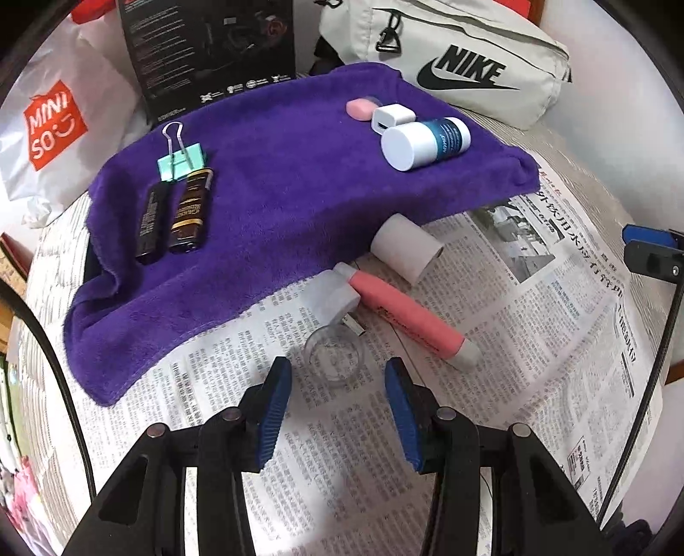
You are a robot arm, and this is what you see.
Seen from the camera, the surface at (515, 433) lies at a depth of six centimetres.
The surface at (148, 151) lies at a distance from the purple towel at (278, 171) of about fifteen centimetres.
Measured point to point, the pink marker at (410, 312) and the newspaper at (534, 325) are nine centimetres apart.
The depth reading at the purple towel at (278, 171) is eighteen centimetres.
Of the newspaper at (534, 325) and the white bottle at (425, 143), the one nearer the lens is the newspaper.
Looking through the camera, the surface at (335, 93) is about twenty-three centimetres away.
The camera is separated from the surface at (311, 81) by twenty-one centimetres.
